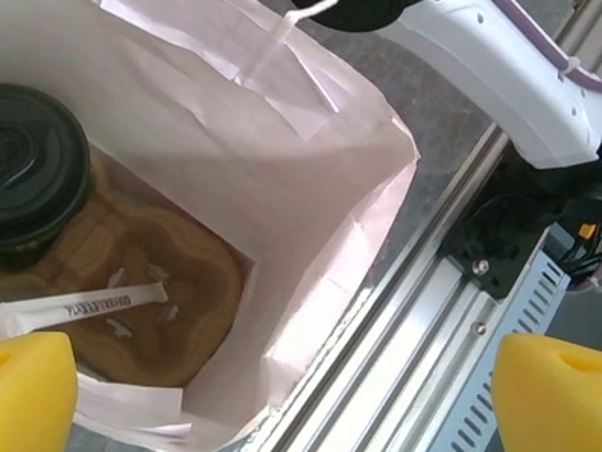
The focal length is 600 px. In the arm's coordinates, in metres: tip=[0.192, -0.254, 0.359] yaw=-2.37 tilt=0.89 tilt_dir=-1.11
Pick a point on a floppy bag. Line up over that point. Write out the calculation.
Floppy bag: at (177, 130)
Going straight down, the gripper lands at: (107, 374)
Error right in the picture ≈ 0.015 m
Error up in the picture ≈ 0.123 m
Picture right, in the arm's axes = (cos(yaw), sin(yaw)) = (cos(-2.37), sin(-2.37)) = (-0.717, -0.697)
Picture up, in the arm's axes = (-sin(yaw), cos(yaw)) = (0.697, -0.717)
Move = error right × picture right + error up × picture up = 0.015 × (-0.717, -0.697) + 0.123 × (0.697, -0.717) = (0.075, -0.099) m
Goal = tip + move = (0.192, -0.254) + (0.075, -0.099) = (0.267, -0.353) m
Length of the move = √(0.075² + (-0.099)²) = 0.124 m
Lined up to begin with (within 0.02 m)? 0.124 ≥ 0.02, so no
